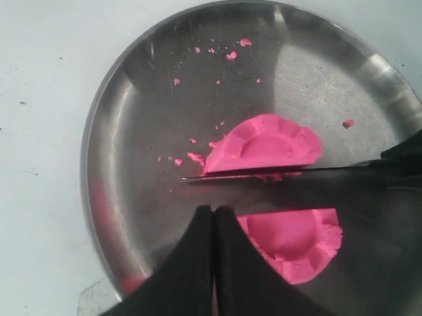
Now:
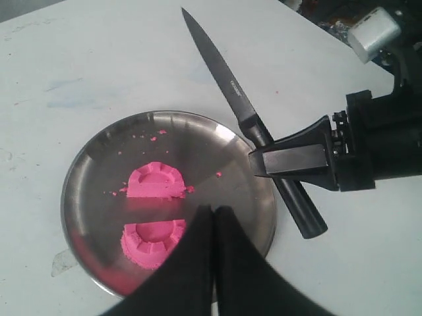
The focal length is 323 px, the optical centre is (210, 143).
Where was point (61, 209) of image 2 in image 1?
[83, 199]
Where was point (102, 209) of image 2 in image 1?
[160, 194]
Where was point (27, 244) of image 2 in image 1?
[21, 273]
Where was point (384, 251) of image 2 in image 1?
out of view
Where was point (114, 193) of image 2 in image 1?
[178, 161]
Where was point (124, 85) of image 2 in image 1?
out of view
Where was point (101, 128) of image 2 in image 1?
[140, 30]
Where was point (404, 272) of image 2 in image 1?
out of view
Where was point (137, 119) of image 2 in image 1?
[203, 16]
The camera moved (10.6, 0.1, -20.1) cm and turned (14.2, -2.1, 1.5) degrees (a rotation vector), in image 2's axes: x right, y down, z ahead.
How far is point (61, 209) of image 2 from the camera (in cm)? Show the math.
In image 1: (83, 199)
Lens distortion: small
Without the rotation = (83, 199) rotated by (-14.2, 2.1, -1.5) degrees = (90, 289)
Parallax in y = 289 - 209 = 80 px
Pixels from centre = 289 - 143 = 146 px
Depth = (focal length * move down - pixels from centre * move ahead) / parallax = (323 * 0.1 - 146 * (-20.1)) / 80 = (32.3 - (-2934.6)) / 80 = 2966.9 / 80 = 37.1 cm
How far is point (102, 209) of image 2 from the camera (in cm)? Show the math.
In image 1: (160, 194)
Lens distortion: small
Without the rotation = (160, 194) rotated by (-14.2, 2.1, -1.5) degrees = (171, 282)
Parallax in y = 282 - 209 = 73 px
Pixels from centre = 282 - 143 = 139 px
Depth = (focal length * move down - pixels from centre * move ahead) / parallax = (323 * 0.1 - 139 * (-20.1)) / 73 = (32.3 - (-2793.9)) / 73 = 2826.2 / 73 = 38.7 cm
